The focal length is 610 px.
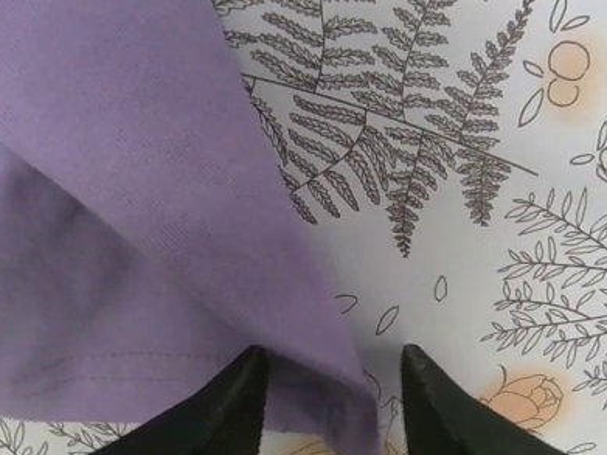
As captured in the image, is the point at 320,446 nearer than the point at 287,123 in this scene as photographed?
No

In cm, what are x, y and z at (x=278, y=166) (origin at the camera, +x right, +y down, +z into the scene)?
(-0.5, -1.3, 14.0)

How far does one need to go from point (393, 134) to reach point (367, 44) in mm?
20

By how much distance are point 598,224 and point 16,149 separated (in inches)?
4.88

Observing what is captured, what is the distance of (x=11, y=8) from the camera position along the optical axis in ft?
0.371

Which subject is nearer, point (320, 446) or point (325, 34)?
point (325, 34)

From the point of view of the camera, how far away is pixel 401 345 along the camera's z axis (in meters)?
0.150

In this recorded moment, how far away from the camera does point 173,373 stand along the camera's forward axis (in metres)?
0.150

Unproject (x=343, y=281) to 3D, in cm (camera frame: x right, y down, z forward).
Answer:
(1.0, 1.3, 14.6)

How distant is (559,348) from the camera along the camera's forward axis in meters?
0.147

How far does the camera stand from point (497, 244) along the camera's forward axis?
0.464 feet

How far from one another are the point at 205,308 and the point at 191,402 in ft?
0.133

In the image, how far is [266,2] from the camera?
0.432 feet

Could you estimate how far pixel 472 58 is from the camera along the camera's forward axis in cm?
13.1

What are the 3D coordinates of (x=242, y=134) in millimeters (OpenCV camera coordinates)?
(-12, -19, 129)

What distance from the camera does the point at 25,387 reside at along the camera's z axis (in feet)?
0.484

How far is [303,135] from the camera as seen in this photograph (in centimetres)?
13.8

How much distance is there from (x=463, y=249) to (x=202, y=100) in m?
0.067

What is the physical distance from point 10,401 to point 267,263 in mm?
75

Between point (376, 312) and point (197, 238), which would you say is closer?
point (197, 238)
